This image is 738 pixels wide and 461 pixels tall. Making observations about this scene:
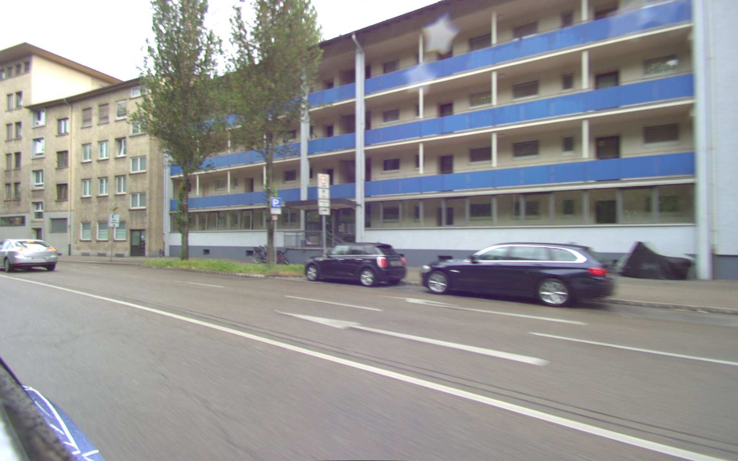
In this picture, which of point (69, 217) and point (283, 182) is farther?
point (69, 217)

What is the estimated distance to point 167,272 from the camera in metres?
18.9

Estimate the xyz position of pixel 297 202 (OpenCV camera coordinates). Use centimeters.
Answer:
(-386, -154, 2247)

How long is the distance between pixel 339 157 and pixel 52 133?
94.9 ft

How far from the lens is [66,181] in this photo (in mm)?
32739

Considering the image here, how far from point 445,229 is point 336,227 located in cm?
608

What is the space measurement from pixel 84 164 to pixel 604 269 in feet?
123

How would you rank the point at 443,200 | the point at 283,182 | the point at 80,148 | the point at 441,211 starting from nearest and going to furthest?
1. the point at 443,200
2. the point at 441,211
3. the point at 283,182
4. the point at 80,148

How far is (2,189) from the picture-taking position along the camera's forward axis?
3638 centimetres

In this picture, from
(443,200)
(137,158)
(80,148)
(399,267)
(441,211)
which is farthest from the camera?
(80,148)

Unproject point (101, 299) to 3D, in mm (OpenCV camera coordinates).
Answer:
(-6334, 1657, 9265)

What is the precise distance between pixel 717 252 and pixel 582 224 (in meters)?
4.28

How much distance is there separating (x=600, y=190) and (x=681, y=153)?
288cm

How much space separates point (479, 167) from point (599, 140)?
4.92 meters

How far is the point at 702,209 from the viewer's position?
41.7 ft

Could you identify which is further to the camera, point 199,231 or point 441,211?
point 199,231

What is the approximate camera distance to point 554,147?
16.4 meters

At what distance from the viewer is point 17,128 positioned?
36043mm

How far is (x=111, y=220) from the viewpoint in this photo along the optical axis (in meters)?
30.0

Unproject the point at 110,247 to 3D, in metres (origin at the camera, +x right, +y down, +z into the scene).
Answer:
(-19.82, 1.38, 30.07)

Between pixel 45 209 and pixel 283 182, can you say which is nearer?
pixel 283 182

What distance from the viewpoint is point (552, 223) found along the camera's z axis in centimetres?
1646

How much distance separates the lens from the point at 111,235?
30036 millimetres
